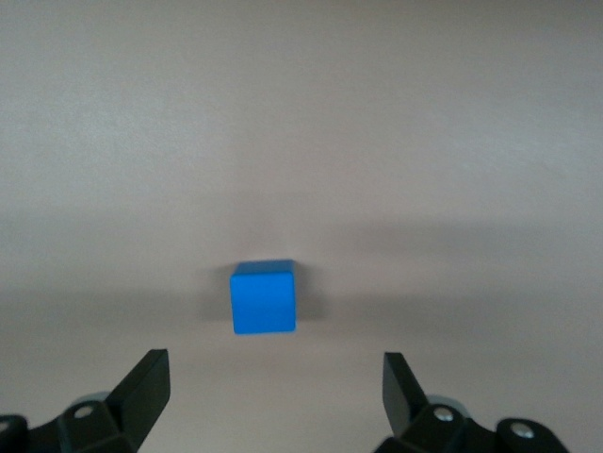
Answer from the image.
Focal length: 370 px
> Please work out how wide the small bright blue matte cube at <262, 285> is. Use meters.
0.049 meters
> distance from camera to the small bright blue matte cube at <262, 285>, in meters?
0.285 meters
